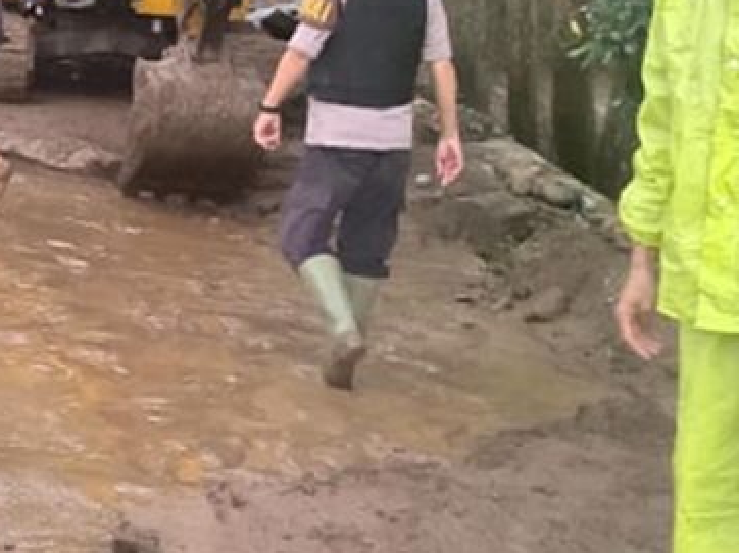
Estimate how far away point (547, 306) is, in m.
8.297
